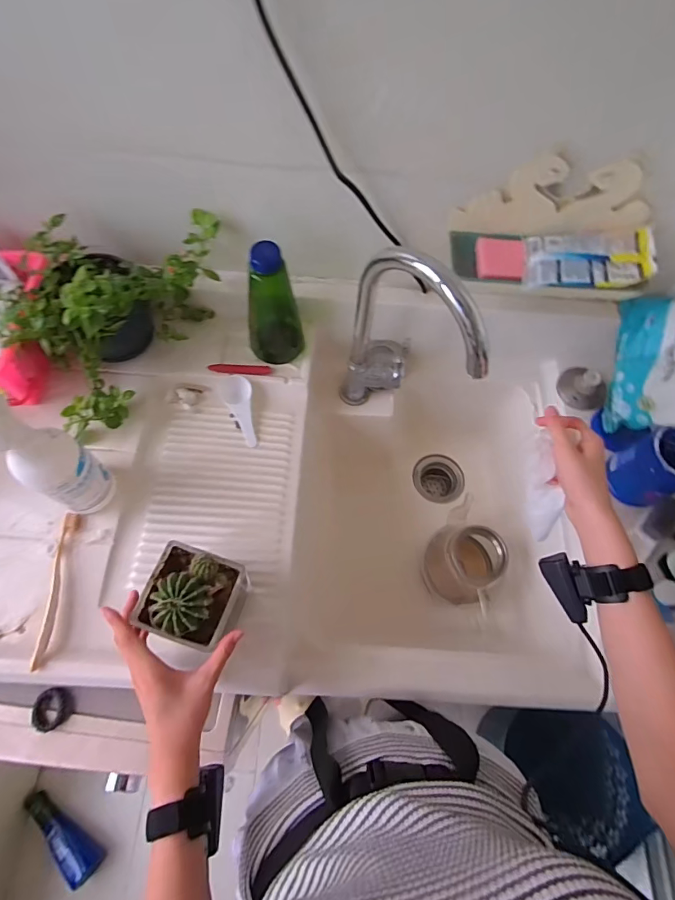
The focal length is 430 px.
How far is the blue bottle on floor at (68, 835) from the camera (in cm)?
117.0
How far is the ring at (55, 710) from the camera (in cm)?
56.2
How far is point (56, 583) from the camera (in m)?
0.53
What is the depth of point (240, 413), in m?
0.66
